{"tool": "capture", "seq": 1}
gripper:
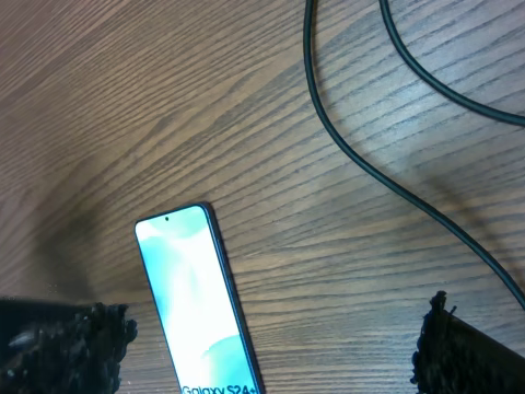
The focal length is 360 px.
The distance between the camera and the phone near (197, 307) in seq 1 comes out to 0.274 metres.
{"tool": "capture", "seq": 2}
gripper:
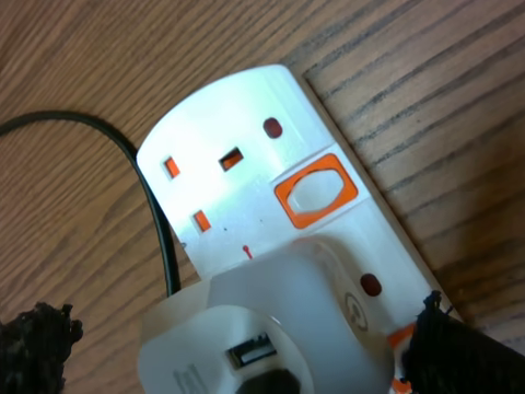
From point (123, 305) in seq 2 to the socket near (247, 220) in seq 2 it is 0.104 metres.
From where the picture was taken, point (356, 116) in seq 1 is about 0.214 metres away.
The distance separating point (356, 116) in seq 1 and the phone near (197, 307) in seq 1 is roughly 0.181 metres.
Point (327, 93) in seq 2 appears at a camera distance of 0.126 metres.
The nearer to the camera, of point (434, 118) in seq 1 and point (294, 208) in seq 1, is point (434, 118) in seq 1.
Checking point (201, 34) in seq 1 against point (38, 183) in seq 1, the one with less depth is point (201, 34) in seq 1.
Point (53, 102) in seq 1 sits 0.324 metres from the camera.
